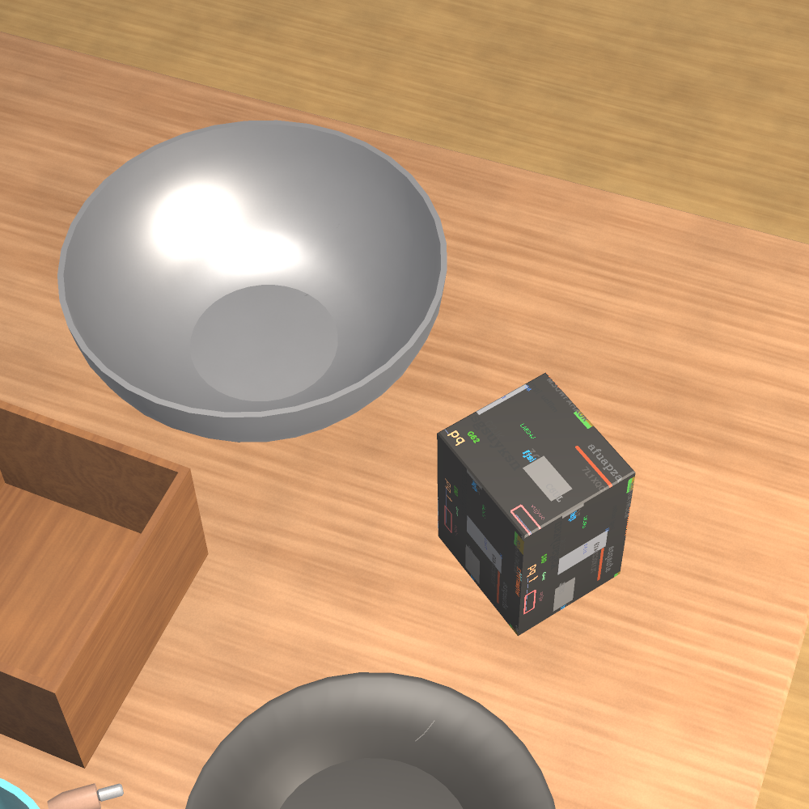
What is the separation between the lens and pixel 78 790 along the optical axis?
0.766 m

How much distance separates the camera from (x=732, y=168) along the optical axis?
1874mm

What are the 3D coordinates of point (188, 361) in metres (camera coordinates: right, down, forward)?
(-0.112, -0.022, 0.910)

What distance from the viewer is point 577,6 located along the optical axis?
2.028m

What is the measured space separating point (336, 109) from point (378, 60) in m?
0.089

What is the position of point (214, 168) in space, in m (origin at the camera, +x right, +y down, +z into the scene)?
(-0.100, -0.125, 0.933)

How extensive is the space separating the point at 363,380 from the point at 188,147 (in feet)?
0.603

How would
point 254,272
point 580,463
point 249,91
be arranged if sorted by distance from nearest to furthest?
point 580,463 → point 254,272 → point 249,91

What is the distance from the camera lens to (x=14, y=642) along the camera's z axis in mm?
818

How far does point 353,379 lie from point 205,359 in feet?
0.259

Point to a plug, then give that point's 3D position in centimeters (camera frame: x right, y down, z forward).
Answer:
(85, 797), at (-13.8, 17.0, 76.3)

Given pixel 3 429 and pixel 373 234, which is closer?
pixel 3 429

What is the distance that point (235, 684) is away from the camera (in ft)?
2.645

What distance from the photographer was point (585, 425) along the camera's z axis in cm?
78.0

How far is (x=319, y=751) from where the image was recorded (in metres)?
0.778

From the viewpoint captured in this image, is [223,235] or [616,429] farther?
[223,235]

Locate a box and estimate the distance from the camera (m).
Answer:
(532, 501), 0.757 m

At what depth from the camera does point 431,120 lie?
6.318ft

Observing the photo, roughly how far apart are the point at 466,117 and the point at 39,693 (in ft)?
4.230
